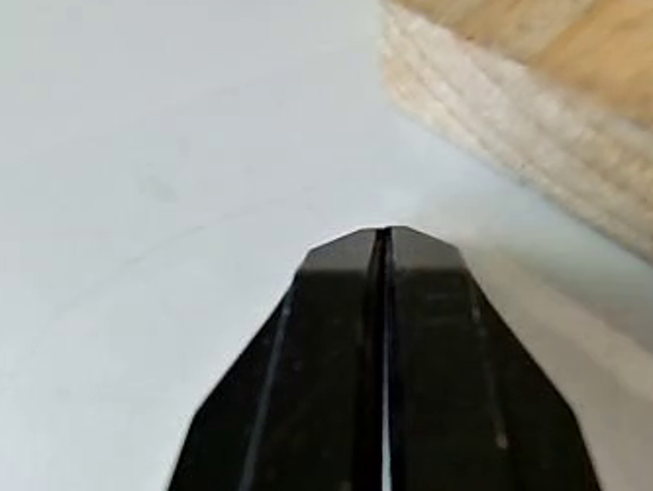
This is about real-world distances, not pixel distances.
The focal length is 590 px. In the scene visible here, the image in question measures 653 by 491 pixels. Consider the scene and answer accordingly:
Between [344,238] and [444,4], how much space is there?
5.2 centimetres

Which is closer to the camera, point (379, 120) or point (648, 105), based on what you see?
point (648, 105)

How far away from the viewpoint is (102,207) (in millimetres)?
125

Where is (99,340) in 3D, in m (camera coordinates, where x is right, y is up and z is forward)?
(-0.040, -0.017, 0.112)

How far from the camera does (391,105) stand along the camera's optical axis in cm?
12.1

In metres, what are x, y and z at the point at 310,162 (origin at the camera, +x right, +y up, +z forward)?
(-0.003, 0.017, 0.120)

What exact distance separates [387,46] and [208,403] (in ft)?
0.268

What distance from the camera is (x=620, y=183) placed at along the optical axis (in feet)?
0.303

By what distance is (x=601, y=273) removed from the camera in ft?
0.332

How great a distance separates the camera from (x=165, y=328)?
4.35 inches

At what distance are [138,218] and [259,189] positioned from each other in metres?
0.025

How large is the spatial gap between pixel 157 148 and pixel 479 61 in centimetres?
7.0

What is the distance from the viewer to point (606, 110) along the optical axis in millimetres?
86

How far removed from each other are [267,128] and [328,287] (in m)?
0.060

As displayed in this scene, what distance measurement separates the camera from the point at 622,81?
0.288 feet

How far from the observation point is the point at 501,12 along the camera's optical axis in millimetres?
101

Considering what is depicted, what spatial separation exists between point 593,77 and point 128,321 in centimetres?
9.1

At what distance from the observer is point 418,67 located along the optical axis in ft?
0.376

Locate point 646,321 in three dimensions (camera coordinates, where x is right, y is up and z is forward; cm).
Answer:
(5.3, -1.3, 9.6)

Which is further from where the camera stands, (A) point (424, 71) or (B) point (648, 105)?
(A) point (424, 71)
